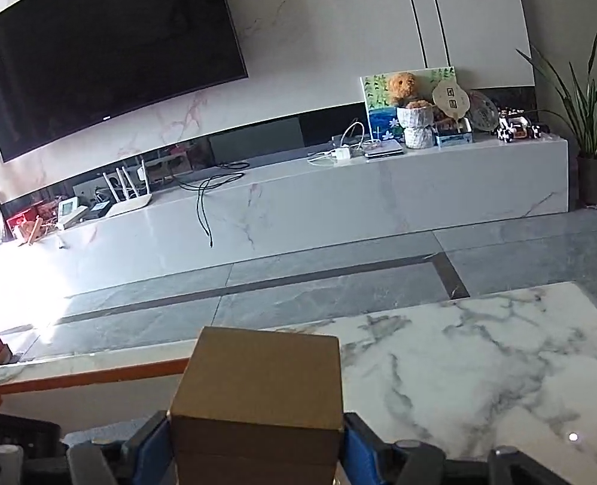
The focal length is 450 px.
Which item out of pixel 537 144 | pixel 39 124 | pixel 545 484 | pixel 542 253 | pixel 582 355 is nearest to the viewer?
pixel 545 484

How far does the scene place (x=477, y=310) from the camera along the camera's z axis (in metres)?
0.49

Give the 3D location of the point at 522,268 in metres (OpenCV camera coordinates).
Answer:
(0.726, 0.059, 1.322)

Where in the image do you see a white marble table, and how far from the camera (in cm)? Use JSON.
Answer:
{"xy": [505, 379], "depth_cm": 38.2}

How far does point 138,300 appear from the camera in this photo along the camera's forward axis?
1.67m

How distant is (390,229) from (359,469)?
163.8 cm

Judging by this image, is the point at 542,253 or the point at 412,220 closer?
the point at 542,253

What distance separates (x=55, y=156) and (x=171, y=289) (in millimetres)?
896

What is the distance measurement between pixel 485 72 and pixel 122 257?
1.71 metres

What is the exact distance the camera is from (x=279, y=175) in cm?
167.8

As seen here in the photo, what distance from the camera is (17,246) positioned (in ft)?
5.82

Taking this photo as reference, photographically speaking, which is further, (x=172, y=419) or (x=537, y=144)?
(x=537, y=144)

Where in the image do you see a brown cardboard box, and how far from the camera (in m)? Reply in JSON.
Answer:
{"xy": [259, 391], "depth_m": 0.131}

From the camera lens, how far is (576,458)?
277mm

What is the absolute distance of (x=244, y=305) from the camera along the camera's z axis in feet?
4.81

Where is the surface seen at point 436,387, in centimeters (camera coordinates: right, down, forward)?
(13.3, 13.3, 39.4)

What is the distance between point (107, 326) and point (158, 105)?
0.94 m

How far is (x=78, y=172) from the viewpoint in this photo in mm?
1903

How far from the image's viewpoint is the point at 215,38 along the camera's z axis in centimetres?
157.4
